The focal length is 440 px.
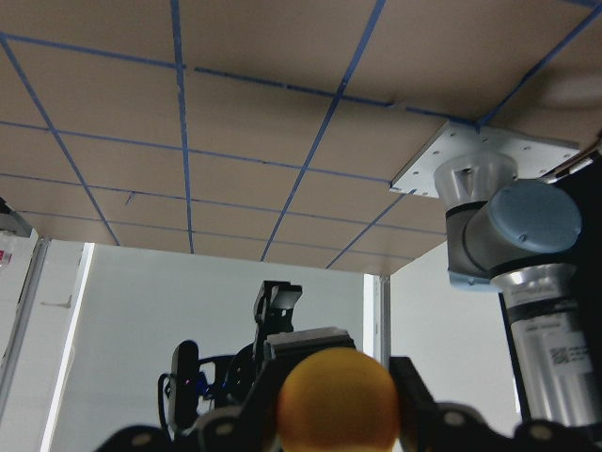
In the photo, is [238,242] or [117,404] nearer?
[238,242]

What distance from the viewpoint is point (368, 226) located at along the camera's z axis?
3.894ft

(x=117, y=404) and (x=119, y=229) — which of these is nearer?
(x=119, y=229)

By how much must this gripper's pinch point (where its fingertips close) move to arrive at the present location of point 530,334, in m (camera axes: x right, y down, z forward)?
(0.295, 0.089, 0.430)

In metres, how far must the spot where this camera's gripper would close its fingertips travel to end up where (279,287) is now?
0.21

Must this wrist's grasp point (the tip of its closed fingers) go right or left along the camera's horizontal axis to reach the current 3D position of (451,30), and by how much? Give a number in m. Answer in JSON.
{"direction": "right", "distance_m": 0.174}

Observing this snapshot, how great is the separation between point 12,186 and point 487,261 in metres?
1.07

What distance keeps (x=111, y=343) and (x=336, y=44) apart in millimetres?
2218

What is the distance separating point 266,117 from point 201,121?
0.381 feet

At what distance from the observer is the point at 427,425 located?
114mm

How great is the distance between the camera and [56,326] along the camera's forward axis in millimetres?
2315

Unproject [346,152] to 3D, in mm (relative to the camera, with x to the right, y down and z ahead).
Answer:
(83, -140, 828)

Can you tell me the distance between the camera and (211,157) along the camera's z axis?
878mm

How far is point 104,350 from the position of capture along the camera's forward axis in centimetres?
230.9

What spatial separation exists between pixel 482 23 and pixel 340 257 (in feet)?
3.29

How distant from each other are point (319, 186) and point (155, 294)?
1.75 meters

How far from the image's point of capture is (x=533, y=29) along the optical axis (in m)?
0.54

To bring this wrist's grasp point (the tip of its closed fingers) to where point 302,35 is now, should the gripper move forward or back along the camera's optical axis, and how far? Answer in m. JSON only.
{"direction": "forward", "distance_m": 0.404}

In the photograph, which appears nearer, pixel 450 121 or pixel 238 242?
pixel 450 121

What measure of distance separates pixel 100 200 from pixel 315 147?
2.022ft

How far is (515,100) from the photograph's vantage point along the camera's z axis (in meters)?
0.66

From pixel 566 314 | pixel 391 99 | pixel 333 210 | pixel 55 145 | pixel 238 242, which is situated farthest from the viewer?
pixel 238 242

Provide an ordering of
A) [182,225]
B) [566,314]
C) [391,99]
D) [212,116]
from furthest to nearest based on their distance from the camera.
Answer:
[182,225] > [212,116] > [391,99] > [566,314]

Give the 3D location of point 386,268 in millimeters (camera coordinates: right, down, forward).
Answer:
(295, 152, 1556)

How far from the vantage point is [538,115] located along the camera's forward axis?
69.3 cm

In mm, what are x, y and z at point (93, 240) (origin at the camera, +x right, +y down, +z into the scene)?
(-680, 47, 1422)

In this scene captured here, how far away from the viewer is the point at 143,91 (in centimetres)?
69.0
